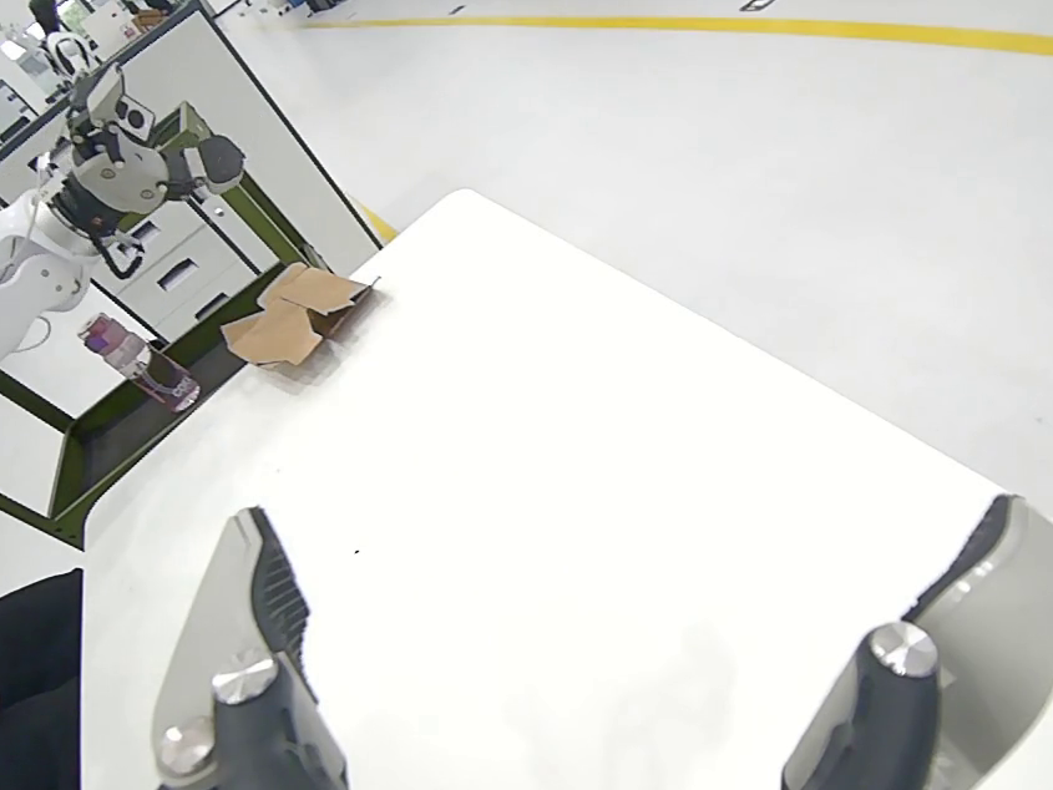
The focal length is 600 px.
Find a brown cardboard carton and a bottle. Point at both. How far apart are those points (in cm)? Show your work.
Brown cardboard carton: pixel (304, 302), depth ≈ 64.9 cm
Bottle: pixel (105, 338), depth ≈ 91.6 cm
Difference in the image plane ≈ 46.9 cm
Depth difference = 91.6 - 64.9 = 26.7 cm
Distance = √(difference in the image plane² + depth difference²) = √(46.9² + 26.7²) = 54.0 cm
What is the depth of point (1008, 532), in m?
0.082
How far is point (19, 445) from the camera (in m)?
2.349
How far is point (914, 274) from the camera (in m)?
1.169
